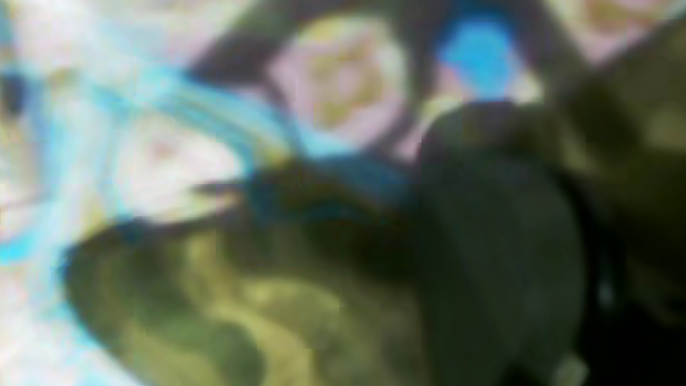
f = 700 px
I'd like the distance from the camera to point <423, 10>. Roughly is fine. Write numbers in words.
twelve centimetres
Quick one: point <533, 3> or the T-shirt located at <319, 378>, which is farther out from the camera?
the T-shirt located at <319, 378>
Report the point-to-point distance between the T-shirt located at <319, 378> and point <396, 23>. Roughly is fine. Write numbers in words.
eight centimetres
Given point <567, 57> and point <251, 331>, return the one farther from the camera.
point <251, 331>
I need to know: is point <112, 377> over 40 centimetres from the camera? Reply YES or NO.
NO
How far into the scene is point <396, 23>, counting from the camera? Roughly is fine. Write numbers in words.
twelve centimetres
